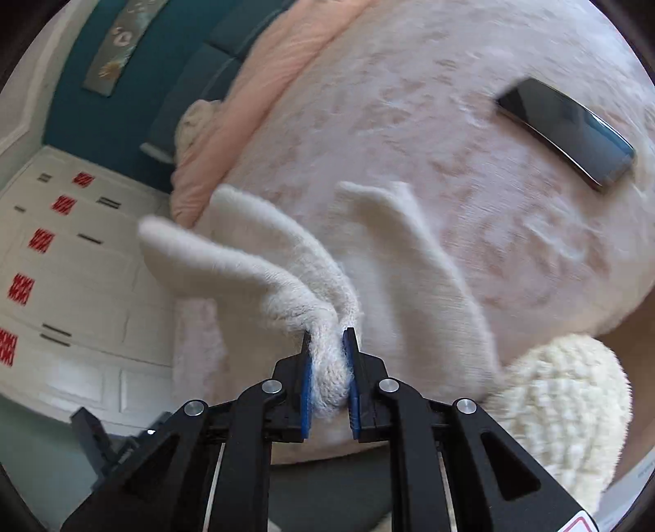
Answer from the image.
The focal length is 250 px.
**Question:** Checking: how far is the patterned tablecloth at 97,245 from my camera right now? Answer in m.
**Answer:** no patterned tablecloth in this image

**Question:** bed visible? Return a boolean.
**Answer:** true

